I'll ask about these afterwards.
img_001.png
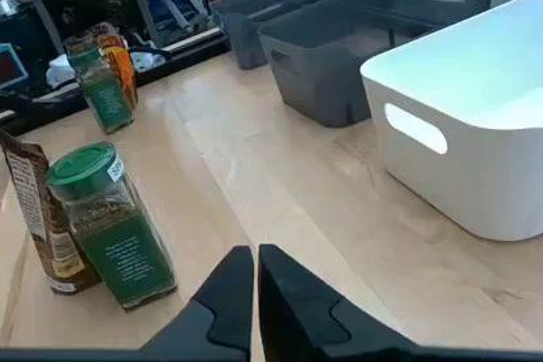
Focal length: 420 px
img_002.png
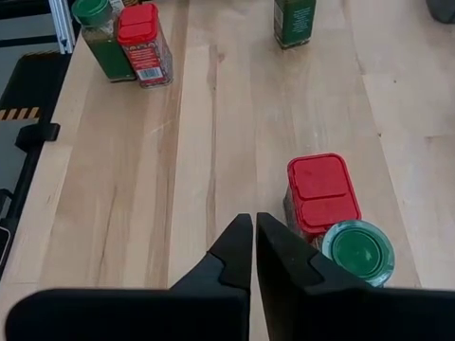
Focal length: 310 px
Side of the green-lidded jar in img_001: left.
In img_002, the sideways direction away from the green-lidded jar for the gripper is left.
